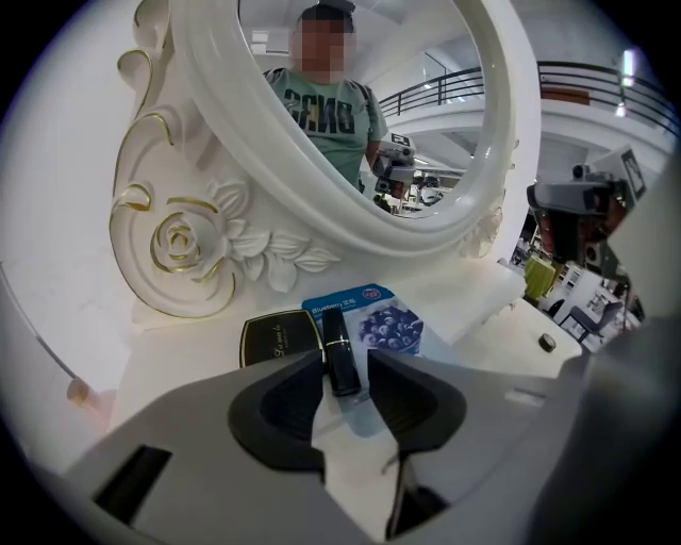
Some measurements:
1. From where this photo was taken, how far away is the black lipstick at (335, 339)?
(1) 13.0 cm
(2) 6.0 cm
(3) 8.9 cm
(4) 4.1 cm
(1) 13.0 cm
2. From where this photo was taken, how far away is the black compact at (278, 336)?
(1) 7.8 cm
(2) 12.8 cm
(2) 12.8 cm
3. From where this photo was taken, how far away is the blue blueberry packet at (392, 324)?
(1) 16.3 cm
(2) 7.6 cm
(1) 16.3 cm
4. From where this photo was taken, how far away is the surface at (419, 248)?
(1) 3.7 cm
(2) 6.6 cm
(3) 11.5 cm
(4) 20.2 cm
(4) 20.2 cm
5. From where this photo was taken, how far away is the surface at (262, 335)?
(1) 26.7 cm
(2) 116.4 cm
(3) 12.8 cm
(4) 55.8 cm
(3) 12.8 cm
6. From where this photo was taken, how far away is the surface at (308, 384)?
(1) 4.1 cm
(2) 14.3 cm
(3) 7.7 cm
(3) 7.7 cm
